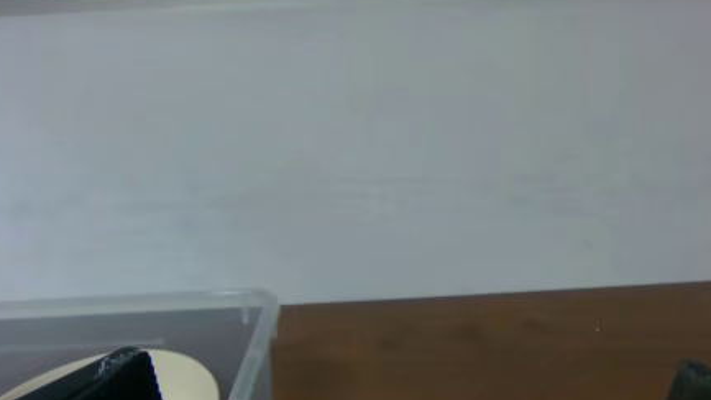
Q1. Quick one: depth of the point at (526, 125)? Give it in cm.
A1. I'd estimate 59 cm.

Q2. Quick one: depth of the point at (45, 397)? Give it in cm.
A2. The camera is 8 cm from the point at (45, 397).

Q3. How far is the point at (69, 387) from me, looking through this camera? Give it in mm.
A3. Its depth is about 85 mm.

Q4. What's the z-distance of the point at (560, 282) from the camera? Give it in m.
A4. Somewhere near 0.65 m.

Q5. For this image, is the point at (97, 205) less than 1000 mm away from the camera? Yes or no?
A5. Yes

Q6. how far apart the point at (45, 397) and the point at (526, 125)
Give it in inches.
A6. ~23 in

